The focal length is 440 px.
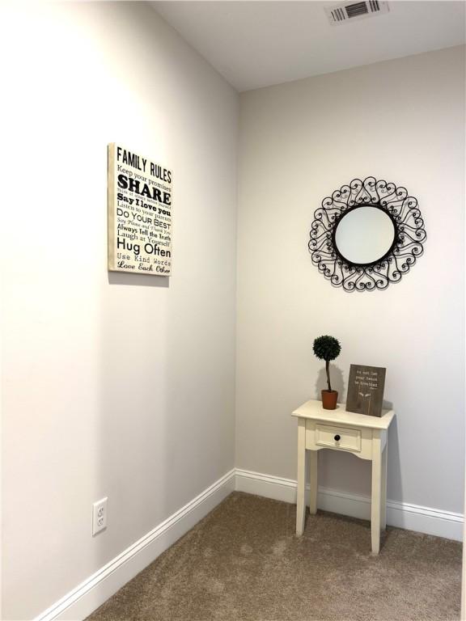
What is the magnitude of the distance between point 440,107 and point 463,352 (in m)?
1.23

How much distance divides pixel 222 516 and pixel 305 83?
2451 mm

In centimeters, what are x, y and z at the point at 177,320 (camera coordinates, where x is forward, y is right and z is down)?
(215, -27, 5)

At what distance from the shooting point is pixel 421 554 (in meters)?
2.07

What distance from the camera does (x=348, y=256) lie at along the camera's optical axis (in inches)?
94.0

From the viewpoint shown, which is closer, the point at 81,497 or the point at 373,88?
the point at 81,497

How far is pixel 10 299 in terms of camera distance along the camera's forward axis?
4.38 feet

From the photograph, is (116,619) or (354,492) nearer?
(116,619)

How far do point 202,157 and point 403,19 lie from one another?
3.61 feet

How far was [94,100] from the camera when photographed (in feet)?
5.35

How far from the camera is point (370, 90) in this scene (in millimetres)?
2352

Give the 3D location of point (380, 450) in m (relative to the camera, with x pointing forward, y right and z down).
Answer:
(2.06, 0.69, 0.65)

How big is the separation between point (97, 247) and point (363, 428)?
1.44m

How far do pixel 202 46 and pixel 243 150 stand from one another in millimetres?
633

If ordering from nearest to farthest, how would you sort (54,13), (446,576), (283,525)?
(54,13), (446,576), (283,525)

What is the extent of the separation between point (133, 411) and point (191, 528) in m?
0.82

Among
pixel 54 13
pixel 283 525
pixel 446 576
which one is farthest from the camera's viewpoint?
pixel 283 525

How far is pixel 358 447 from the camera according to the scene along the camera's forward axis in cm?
209

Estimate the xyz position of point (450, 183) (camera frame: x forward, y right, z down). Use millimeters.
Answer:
(2186, 1075, -626)

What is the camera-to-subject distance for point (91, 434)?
1657 mm

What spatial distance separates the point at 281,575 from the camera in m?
1.89

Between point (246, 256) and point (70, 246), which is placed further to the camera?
point (246, 256)

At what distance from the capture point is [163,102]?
6.61 feet
